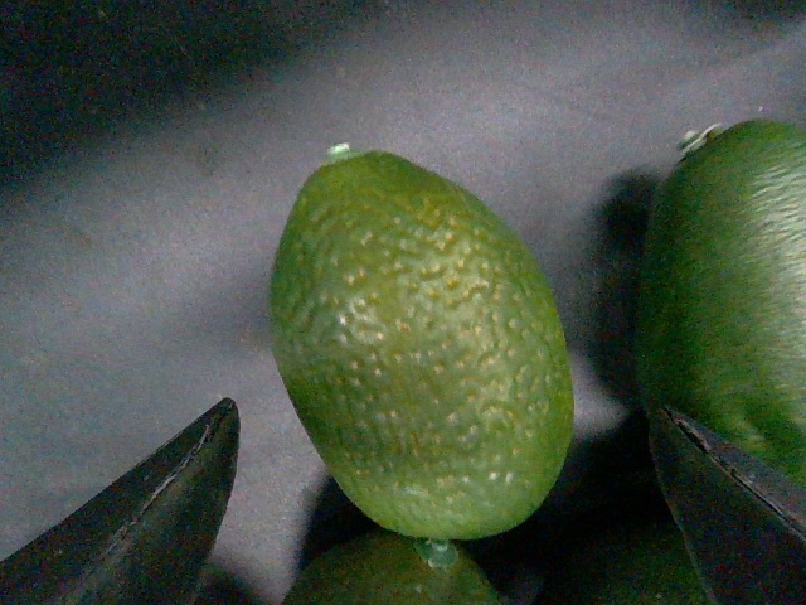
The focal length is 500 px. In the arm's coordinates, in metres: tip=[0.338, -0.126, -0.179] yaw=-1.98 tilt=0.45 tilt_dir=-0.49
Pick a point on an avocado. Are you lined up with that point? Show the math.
Avocado: pixel (423, 342)
Going straight down, the gripper lands at: (442, 421)
Offset right in the picture ≈ -0.006 m
Offset up in the picture ≈ 0.018 m
Picture right, in the arm's axes = (cos(yaw), sin(yaw)) = (cos(-1.98), sin(-1.98)) = (-0.398, -0.917)
Picture up, in the arm's axes = (-sin(yaw), cos(yaw)) = (0.917, -0.398)
Move = offset right × picture right + offset up × picture up = -0.006 × (-0.398, -0.917) + 0.018 × (0.917, -0.398) = (0.019, -0.002) m
Target = tip + move = (0.338, -0.126) + (0.019, -0.002) = (0.357, -0.128) m
Distance to move = √(0.019² + (-0.002)²) = 0.019 m
Lined up (within 0.02 m)? 0.019 < 0.02, so yes
